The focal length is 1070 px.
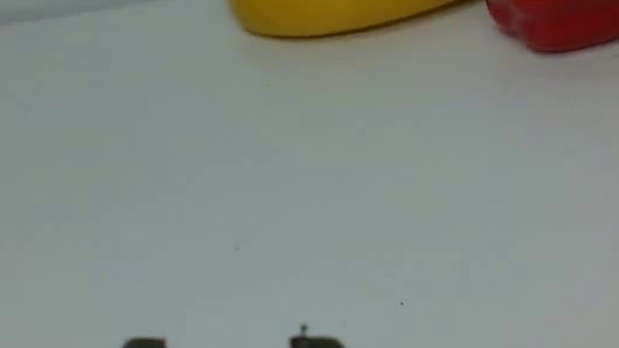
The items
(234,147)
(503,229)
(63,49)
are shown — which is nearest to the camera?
(503,229)

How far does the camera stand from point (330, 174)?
0.42m

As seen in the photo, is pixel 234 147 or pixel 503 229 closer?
pixel 503 229

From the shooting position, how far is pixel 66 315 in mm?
377

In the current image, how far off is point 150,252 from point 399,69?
14.9 cm

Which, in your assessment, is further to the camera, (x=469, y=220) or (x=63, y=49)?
(x=63, y=49)

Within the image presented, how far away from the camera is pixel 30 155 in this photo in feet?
1.52

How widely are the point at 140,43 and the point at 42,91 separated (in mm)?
57

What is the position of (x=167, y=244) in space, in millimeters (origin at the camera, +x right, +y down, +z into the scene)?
(-54, 27, 402)

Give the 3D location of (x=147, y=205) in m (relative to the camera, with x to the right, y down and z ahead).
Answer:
(-0.065, 0.013, 0.423)

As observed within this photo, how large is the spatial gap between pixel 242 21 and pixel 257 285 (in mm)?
186

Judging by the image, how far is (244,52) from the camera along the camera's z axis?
1.675 feet

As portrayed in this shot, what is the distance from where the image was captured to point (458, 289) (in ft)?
1.19

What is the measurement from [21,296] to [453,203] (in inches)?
6.41

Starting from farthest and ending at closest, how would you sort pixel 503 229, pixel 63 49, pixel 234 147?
pixel 63 49
pixel 234 147
pixel 503 229

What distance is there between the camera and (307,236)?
395 mm

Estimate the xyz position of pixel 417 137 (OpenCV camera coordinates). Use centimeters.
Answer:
(4.3, -1.5, 43.4)

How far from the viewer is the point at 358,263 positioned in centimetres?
38.0

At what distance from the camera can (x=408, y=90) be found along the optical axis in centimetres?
46.4

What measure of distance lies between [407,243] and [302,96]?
11.2 centimetres

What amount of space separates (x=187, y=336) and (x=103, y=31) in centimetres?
23.9

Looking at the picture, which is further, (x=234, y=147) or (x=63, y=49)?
(x=63, y=49)

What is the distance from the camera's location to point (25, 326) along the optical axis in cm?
37.5
